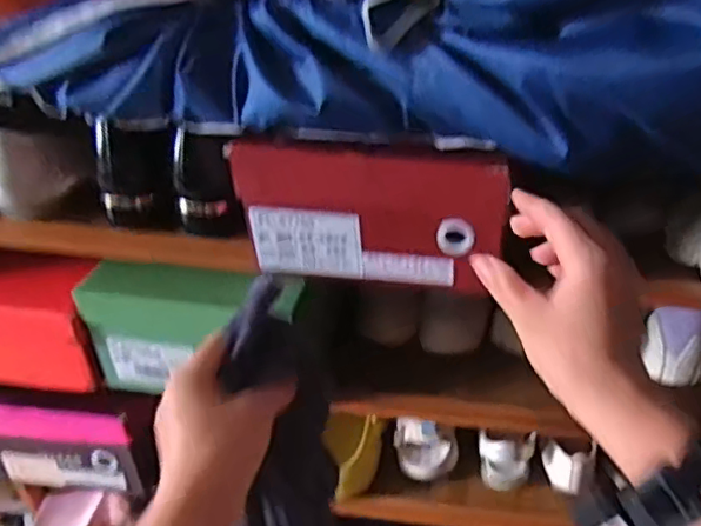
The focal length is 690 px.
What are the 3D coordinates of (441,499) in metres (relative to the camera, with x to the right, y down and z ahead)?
(0.101, 0.263, 0.736)

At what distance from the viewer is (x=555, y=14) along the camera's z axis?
1.297ft

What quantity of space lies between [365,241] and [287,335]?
88 millimetres

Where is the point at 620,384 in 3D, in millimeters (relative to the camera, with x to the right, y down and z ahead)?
(146, 66, 350)

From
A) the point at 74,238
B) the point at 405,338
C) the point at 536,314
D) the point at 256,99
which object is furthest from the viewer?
the point at 405,338

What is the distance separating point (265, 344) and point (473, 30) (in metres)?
0.25

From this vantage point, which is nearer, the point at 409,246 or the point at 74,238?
the point at 409,246

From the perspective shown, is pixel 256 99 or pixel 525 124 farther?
pixel 256 99

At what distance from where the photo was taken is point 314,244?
52.4 centimetres

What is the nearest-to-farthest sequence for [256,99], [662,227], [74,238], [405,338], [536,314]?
[536,314], [256,99], [662,227], [74,238], [405,338]

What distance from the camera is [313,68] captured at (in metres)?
0.45

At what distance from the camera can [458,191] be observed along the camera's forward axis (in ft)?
1.55

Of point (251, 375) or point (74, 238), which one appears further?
point (74, 238)

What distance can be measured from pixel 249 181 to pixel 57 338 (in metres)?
0.29

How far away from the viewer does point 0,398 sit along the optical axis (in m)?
0.77

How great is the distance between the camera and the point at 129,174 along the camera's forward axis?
1.966 ft

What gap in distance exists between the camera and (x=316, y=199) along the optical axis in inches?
19.77

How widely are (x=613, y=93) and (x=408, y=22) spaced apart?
131mm

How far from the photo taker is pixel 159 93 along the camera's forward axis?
0.49 metres

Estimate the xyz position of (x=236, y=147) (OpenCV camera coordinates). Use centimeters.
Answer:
(-7.3, -7.6, 49.3)

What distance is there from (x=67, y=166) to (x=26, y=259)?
9.4 centimetres

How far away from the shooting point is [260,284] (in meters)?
0.52

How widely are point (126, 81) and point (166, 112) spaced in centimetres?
2.9
